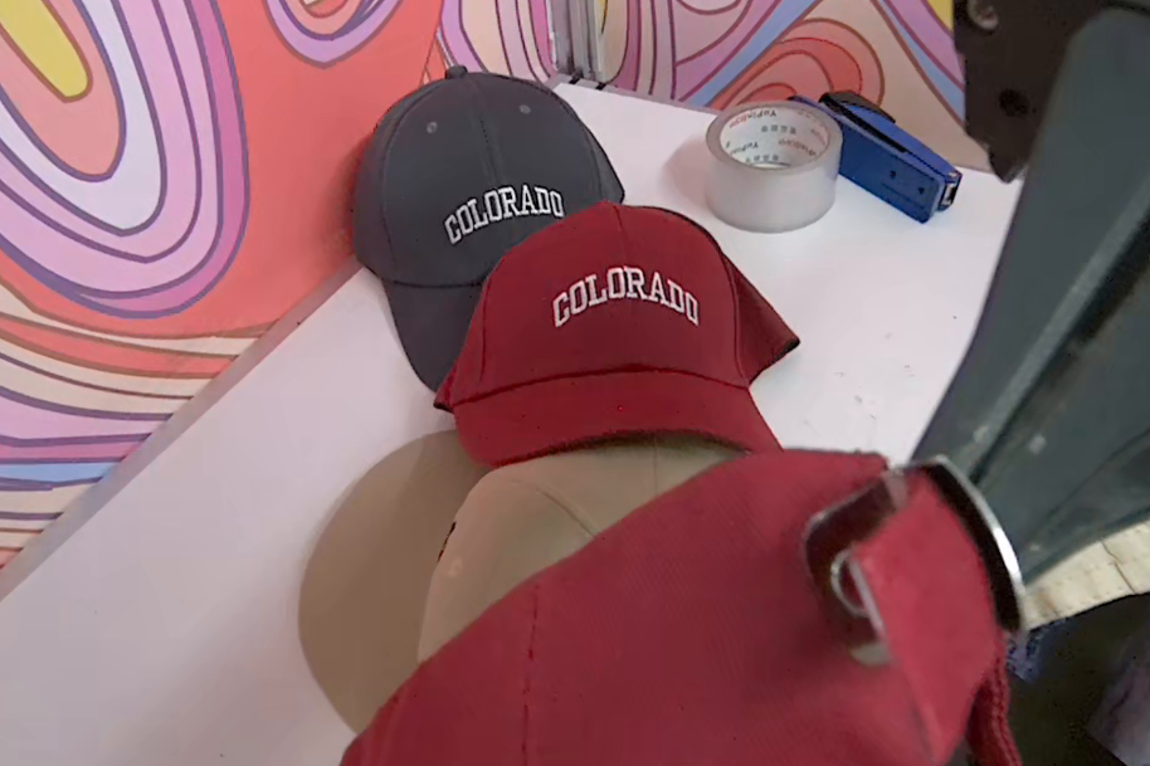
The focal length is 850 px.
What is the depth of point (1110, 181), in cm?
11.3
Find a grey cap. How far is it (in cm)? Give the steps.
Position in the image: (473, 194)
Edges: (381, 282), (560, 98)
Apparent size = sqrt((560 - 381)^2 + (282 - 98)^2) = 257 px
Physical size: about 16.9 cm
Depth = focal length * physical size / apparent size = 850 * 16.9 / 257 = 55.9 cm
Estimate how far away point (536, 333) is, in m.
0.443
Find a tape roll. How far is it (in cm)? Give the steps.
Position in the image: (773, 165)
Edges: (773, 101), (773, 233)
Apparent size = 233 - 101 = 132 px
Physical size: about 10.3 cm
Depth = focal length * physical size / apparent size = 850 * 10.3 / 132 = 66.3 cm
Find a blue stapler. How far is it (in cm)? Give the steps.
Position in the image: (892, 156)
Edges: (838, 123), (946, 208)
Apparent size = sqrt((946 - 838)^2 + (208 - 123)^2) = 137 px
Physical size: about 10.1 cm
Depth = focal length * physical size / apparent size = 850 * 10.1 / 137 = 62.7 cm
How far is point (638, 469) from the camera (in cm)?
35.2
